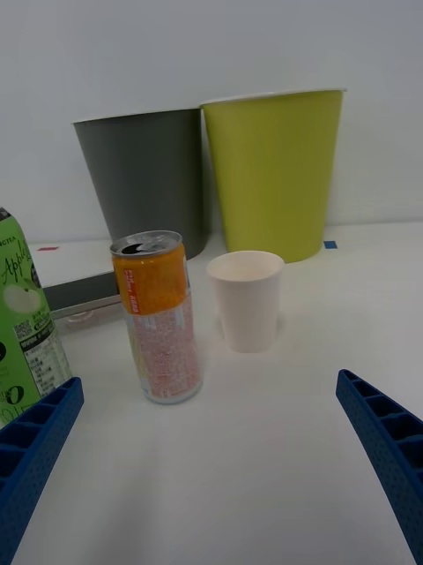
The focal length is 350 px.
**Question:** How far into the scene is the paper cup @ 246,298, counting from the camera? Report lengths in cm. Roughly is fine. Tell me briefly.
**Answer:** The paper cup @ 246,298 sits 30 cm from the camera.

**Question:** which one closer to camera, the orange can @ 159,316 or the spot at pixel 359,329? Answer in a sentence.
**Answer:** The orange can @ 159,316 and the spot at pixel 359,329 differ in depth, and the closer of them is the orange can @ 159,316.

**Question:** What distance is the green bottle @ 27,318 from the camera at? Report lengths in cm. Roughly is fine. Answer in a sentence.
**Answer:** In camera coordinates, the green bottle @ 27,318 has a depth of 24 cm.

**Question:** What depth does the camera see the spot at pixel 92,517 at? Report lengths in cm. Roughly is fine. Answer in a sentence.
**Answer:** From the lens, the spot at pixel 92,517 is about 21 cm away.

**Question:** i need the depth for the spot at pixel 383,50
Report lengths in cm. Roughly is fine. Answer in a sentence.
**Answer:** The z-distance from the camera to the spot at pixel 383,50 is 52 cm.

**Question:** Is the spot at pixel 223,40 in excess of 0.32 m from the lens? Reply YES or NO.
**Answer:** YES

